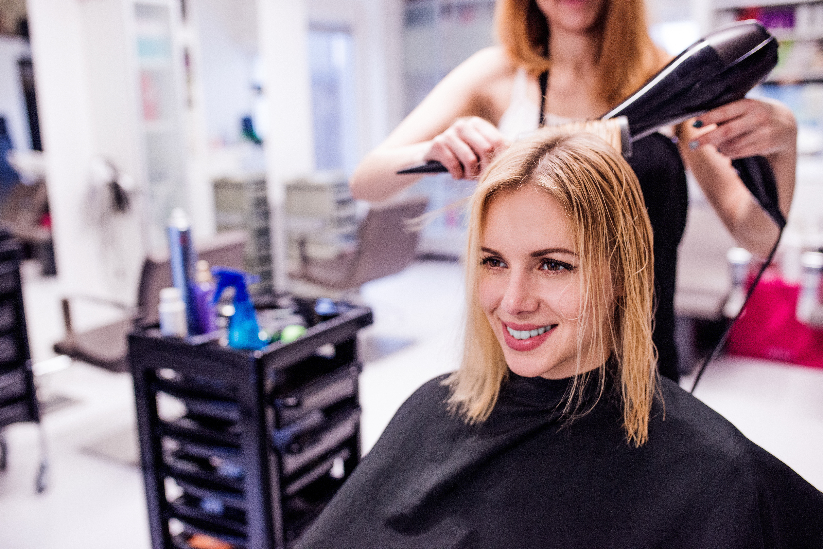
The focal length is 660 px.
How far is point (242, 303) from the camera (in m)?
1.496
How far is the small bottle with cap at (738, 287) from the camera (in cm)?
308.2
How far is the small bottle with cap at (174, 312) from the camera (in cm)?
161.1
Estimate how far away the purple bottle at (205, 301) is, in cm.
161.5
